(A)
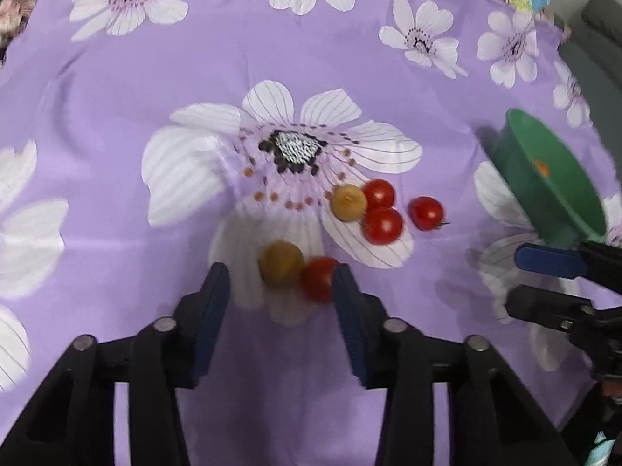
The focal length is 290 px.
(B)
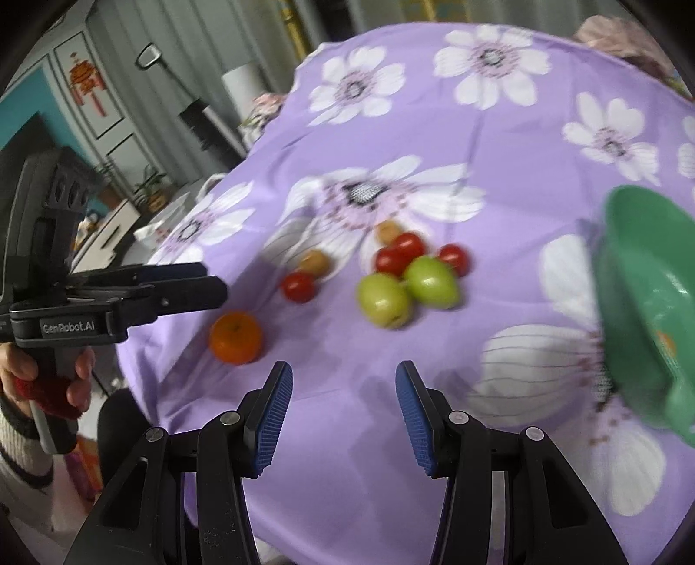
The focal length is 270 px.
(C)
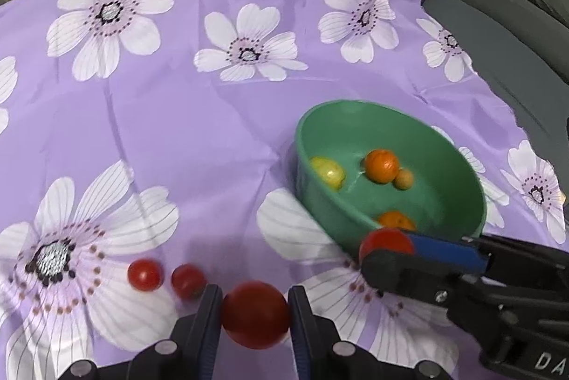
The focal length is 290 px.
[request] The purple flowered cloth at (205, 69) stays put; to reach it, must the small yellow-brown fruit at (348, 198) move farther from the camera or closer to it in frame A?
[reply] farther
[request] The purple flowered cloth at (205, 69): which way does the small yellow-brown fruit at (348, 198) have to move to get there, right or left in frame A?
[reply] left
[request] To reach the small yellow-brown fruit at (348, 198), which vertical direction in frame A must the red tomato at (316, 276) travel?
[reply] up
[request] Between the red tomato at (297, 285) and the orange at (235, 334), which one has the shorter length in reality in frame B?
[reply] the red tomato
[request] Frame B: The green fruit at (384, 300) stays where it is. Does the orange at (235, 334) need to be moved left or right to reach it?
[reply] right
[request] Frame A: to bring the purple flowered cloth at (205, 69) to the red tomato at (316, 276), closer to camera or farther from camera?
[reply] closer
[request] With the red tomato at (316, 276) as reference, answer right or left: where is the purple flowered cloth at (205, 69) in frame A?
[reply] left
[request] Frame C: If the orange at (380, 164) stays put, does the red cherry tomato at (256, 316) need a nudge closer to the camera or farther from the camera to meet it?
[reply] farther
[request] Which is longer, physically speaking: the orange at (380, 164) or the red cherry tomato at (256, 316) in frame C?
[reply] the orange
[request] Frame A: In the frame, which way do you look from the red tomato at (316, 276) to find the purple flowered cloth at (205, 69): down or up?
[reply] up
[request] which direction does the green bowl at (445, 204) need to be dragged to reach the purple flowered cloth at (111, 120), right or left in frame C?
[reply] left
